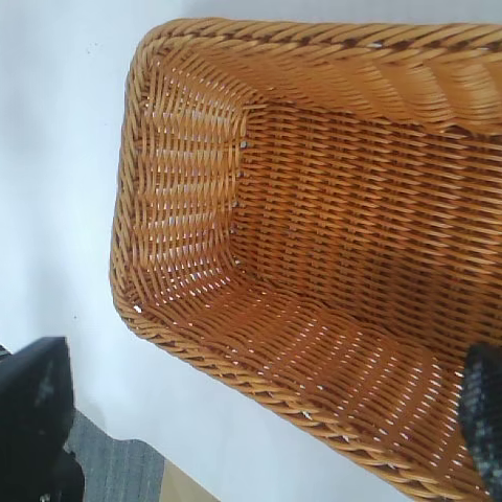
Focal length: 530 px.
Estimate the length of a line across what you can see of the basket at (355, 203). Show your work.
True size ≈ 19.0 cm
Edge pixels: (351, 458), (358, 25)
Size in pixels = sqrt((358 - 351)^2 + (458 - 25)^2) = 433 px
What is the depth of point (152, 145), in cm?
33.1
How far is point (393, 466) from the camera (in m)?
0.23
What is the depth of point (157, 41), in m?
0.30
